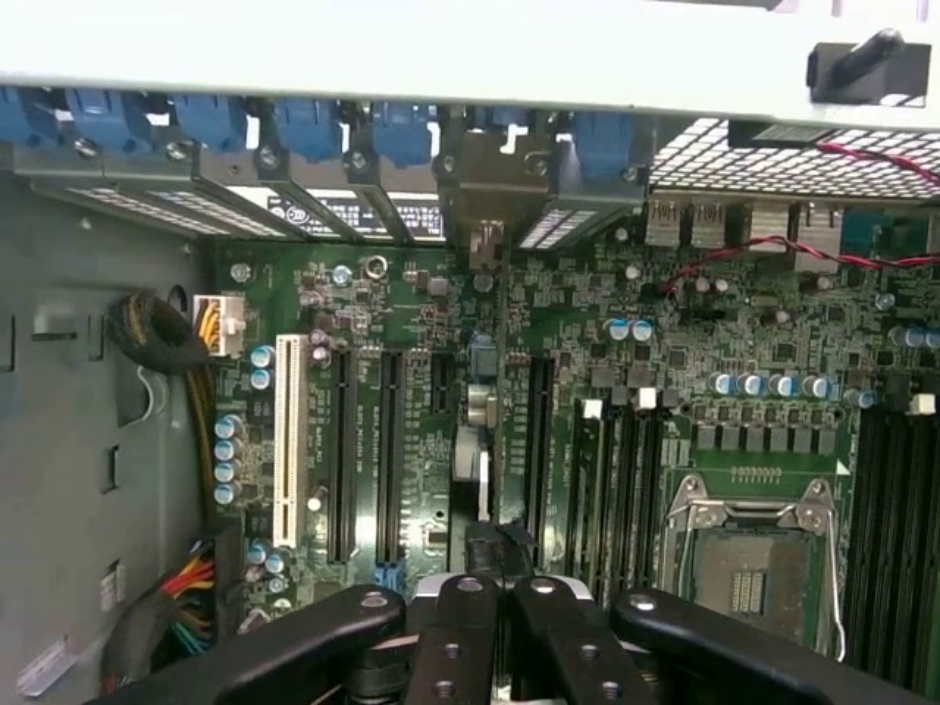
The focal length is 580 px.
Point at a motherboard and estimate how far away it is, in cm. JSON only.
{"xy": [661, 419], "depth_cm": 23.3}
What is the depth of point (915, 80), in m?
0.09
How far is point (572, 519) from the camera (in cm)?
24.6
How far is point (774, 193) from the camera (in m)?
0.20
